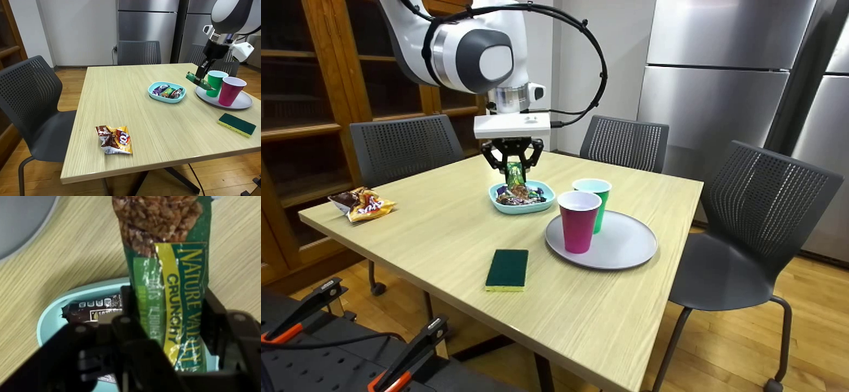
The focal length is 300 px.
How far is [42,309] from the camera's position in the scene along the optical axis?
1.090 feet

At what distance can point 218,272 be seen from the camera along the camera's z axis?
0.304 metres

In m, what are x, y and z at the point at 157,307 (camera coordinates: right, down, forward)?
(0.013, 0.006, 0.154)

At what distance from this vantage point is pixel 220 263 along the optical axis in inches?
11.74

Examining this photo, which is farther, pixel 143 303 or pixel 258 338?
pixel 143 303

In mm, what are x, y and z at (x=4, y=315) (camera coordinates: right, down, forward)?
(-142, 24, 337)

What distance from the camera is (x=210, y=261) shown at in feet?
0.976

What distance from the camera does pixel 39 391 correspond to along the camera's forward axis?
0.089 metres

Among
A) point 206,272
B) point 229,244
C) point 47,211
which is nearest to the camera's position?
point 206,272

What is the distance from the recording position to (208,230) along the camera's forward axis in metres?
0.145

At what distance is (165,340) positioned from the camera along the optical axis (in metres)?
0.159

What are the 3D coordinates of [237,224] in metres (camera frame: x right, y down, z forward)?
(0.095, -0.062, 0.275)

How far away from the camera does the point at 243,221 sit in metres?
0.274

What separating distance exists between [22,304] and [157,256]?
0.747 ft

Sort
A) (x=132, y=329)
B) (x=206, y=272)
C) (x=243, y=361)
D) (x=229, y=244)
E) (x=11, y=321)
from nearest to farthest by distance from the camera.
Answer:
(x=243, y=361) < (x=132, y=329) < (x=206, y=272) < (x=229, y=244) < (x=11, y=321)

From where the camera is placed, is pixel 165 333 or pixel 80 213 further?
pixel 80 213

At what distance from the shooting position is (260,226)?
27.6cm

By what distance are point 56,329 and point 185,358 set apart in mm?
212

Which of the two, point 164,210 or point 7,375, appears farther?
point 7,375

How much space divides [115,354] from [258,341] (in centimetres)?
5.2

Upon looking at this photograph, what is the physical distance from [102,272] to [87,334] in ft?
0.626

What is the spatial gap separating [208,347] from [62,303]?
194mm

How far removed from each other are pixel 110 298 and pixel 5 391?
22.5cm
